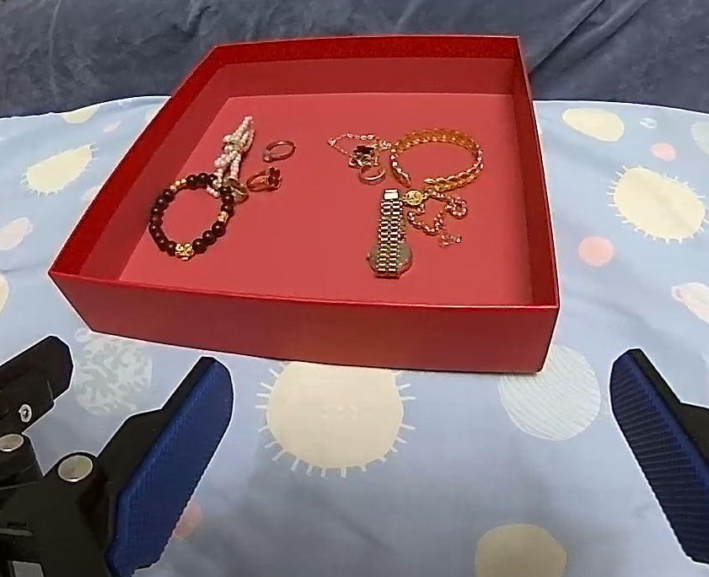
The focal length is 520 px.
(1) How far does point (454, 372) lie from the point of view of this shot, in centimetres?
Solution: 23.0 cm
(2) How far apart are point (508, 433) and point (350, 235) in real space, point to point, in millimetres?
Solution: 139 mm
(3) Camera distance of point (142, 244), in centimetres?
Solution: 30.4 cm
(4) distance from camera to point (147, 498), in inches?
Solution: 3.0 in
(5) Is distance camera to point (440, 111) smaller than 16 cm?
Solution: No
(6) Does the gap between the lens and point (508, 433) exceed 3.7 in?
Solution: Yes
